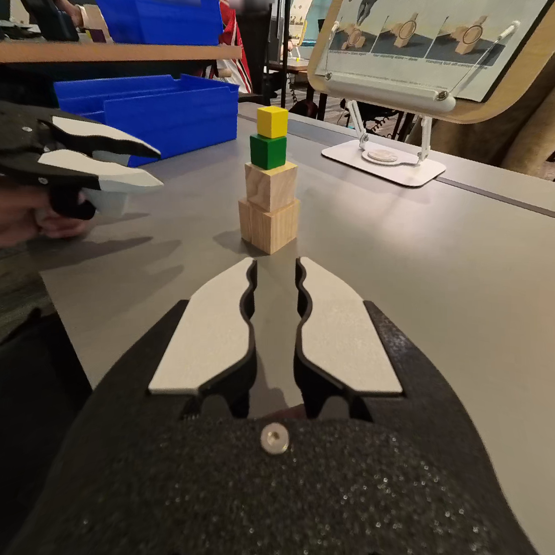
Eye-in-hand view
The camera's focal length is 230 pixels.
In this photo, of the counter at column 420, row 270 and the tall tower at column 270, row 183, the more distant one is the counter.
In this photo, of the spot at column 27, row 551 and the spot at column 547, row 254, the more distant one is the spot at column 547, row 254.
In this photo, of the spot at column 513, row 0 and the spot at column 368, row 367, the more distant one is the spot at column 513, row 0.
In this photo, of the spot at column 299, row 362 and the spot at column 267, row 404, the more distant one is the spot at column 267, row 404.
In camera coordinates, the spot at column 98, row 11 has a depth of 93.2 centimeters.
